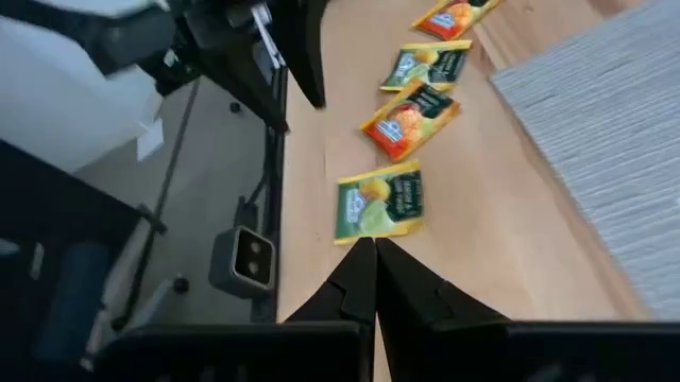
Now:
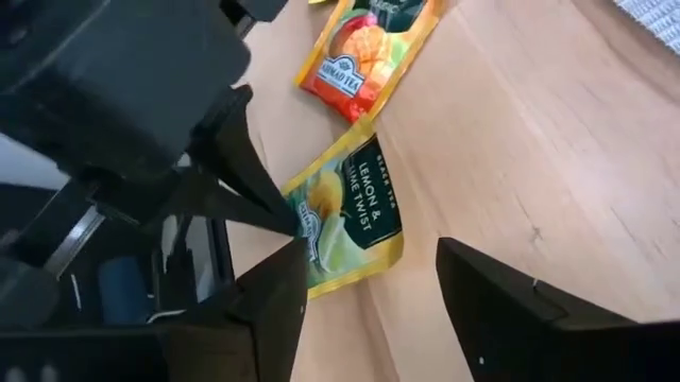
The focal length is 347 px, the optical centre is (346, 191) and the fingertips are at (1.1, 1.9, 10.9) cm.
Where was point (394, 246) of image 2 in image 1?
[414, 225]
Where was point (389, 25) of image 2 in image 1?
[424, 113]
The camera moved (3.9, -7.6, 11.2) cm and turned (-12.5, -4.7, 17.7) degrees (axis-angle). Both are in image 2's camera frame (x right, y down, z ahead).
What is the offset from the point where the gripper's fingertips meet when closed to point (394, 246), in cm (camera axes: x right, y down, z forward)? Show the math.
In image 1: (414, 225)
Lens distortion: small
Corrected for the turn = (414, 225) rotated by (12.5, 4.7, -17.7) degrees = (440, 123)
Disparity in y = 123 − 246 = -123 px
Pixels from centre = 123 − 191 = -68 px
Depth = (focal length × move down − pixels from centre × move ahead) / disparity = (347 × (-7.6) − (-68) × 11.2) / (-123) = (-2637.2 − (-761.6)) / (-123) = -1875.6 / (-123) = 15.2 cm
Right of the camera = (x − centre x) × depth / focal length = (394 − 346) × 15.2 / 347 = 2.1 cm
Down from the camera = (y − centre y) × depth / focal length = (246 − 191) × 15.2 / 347 = 2.4 cm
Offset = (right, down, depth) − fingertips = (2.1, 2.4, 15.2) − (1.1, 1.9, 10.9) = (1.0, 0.5, 4.3) cm
Is that point where the fingertips would close? no
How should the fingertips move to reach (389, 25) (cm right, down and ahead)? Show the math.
In image 1: (424, 113)
Lens distortion: small
Corrected for the turn = (424, 113) rotated by (12.5, 4.7, -17.7) degrees = (419, -1)
Disparity in x = 419 − 389 = 30 px
Pixels from centre = 419 − 346 = 73 px
Depth = (focal length × move right − pixels from centre × move ahead) / disparity = (347 × 3.9 − 73 × 11.2) / 30 = (1353.3 − 817.6) / 30 = 535.7 / 30 = 17.9 cm
Right of the camera = (x − centre x) × depth / focal length = (389 − 346) × 17.9 / 347 = 2.2 cm
Down from the camera = (y − centre y) × depth / focal length = (25 − 191) × 17.9 / 347 = -8.6 cm
Offset = (right, down, depth) − fingertips = (2.2, -8.6, 17.9) − (1.1, 1.9, 10.9) = (1.1, -10.5, 7.0) cm
Is that point where the fingertips would close? no
